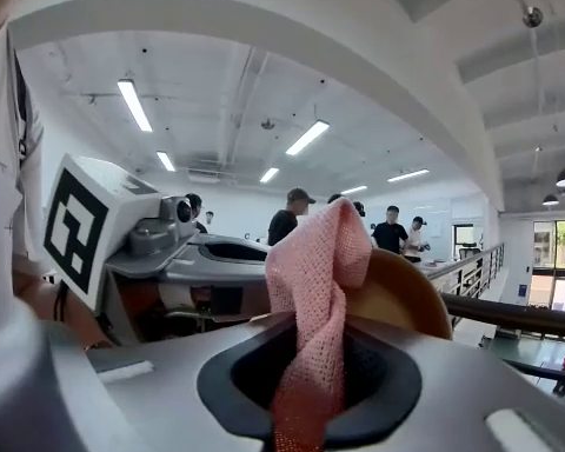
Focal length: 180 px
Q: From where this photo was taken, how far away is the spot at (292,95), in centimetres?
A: 288.3cm
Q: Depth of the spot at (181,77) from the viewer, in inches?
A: 87.6in
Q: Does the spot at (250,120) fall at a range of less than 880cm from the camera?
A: yes
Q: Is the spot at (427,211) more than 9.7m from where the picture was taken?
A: no
